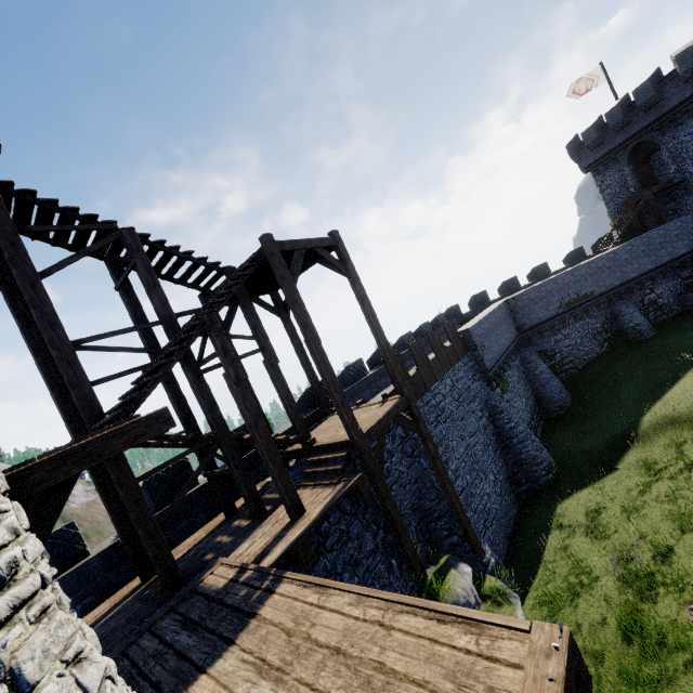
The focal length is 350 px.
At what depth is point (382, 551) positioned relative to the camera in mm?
9047

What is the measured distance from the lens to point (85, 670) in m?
3.30

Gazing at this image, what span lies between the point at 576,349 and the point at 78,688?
99.1 feet

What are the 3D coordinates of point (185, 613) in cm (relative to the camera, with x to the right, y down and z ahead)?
(-281, 466, 605)

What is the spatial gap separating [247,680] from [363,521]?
525cm

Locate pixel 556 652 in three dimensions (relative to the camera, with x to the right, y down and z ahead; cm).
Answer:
(178, 261, 295)

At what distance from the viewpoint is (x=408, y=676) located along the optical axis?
3.35 meters

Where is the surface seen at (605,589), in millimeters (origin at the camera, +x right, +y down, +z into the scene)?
(7613, 7136, 10172)

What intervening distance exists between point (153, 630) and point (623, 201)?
41757mm

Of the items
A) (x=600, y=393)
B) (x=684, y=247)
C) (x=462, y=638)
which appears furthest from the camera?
(x=684, y=247)

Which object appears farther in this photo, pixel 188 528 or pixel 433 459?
pixel 433 459

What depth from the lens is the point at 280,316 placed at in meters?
14.0

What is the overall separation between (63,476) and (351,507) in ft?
21.1

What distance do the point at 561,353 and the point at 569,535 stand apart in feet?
51.5

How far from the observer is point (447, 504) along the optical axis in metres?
12.3

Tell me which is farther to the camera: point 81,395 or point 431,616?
point 81,395

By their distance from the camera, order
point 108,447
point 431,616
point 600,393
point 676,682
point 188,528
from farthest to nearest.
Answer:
point 600,393 > point 188,528 > point 676,682 > point 108,447 > point 431,616

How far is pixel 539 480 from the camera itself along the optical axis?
17.7 m

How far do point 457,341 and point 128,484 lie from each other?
15590 millimetres

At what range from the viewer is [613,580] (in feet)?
33.3

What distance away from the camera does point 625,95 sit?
2722 centimetres

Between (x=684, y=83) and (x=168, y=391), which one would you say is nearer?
(x=168, y=391)

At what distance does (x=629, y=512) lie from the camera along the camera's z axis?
1294 centimetres
